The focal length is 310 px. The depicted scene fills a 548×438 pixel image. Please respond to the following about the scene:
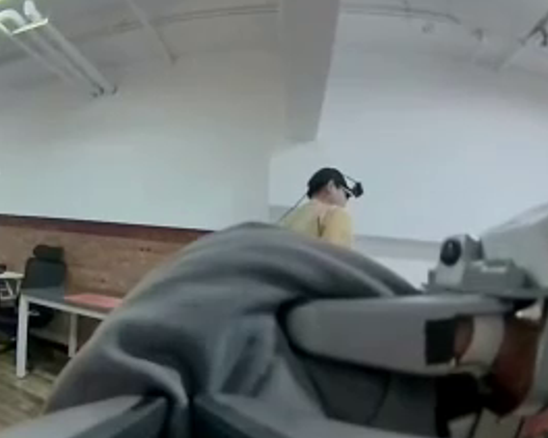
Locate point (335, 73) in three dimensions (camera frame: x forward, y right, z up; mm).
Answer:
(2700, 568, 1244)

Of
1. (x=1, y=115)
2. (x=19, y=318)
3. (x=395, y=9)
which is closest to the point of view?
(x=19, y=318)

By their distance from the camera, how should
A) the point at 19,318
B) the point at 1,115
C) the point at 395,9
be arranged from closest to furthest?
the point at 19,318
the point at 395,9
the point at 1,115

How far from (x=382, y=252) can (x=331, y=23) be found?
1842 mm

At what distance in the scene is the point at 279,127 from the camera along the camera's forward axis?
2788mm

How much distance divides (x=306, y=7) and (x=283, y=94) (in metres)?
1.703

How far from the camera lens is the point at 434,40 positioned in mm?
2612

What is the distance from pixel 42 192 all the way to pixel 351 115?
3.123 metres

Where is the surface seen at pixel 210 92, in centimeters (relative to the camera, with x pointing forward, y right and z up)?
(282.1, -54.4, 120.0)

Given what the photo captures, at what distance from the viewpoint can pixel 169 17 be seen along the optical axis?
245.5 cm

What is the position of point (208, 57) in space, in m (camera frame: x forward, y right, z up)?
(2.865, -0.561, 1.595)

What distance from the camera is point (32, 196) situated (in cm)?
270.2

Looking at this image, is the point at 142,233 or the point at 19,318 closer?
the point at 19,318

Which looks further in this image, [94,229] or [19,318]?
[94,229]

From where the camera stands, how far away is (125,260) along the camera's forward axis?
8.730 ft

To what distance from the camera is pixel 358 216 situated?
2.588 meters

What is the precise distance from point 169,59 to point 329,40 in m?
1.993

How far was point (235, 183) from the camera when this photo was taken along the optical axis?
8.987 ft

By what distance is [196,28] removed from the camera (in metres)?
2.591

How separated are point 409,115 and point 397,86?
0.898 ft

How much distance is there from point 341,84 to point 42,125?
3102mm

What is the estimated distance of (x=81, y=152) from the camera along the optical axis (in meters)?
2.752

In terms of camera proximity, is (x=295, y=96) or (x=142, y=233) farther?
(x=142, y=233)
